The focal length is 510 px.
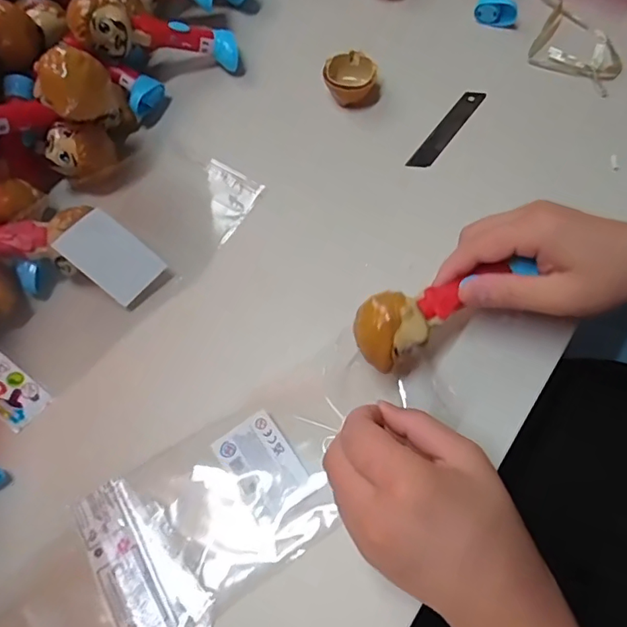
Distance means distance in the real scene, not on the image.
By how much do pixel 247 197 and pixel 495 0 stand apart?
28.6 centimetres

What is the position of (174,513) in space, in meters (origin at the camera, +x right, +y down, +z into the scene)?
(-0.080, 0.118, 0.315)

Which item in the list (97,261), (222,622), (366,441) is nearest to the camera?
(366,441)

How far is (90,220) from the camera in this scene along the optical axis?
0.35 meters

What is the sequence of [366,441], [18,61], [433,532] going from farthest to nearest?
1. [18,61]
2. [366,441]
3. [433,532]

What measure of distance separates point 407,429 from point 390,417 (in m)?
0.01

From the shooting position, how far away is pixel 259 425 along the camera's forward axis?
32.5cm

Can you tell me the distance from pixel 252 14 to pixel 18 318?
337 millimetres

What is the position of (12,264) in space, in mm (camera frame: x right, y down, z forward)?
(-204, -35, 373)

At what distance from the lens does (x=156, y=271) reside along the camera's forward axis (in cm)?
36.9

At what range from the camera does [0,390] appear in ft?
1.14

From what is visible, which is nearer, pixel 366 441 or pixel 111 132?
pixel 366 441

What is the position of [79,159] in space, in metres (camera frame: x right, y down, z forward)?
(-0.167, -0.113, 0.384)

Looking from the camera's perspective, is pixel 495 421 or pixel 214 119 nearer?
pixel 495 421

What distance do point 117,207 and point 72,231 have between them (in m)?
0.06

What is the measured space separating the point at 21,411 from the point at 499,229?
32.2 cm

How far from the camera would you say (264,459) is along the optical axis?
1.052 ft

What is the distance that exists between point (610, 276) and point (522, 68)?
10.51 inches

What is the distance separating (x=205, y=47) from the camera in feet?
1.43

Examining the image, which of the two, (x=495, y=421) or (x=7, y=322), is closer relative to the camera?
(x=495, y=421)

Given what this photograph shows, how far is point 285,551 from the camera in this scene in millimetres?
301

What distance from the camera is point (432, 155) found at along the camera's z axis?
39.2cm

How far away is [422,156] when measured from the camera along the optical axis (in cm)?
39.6
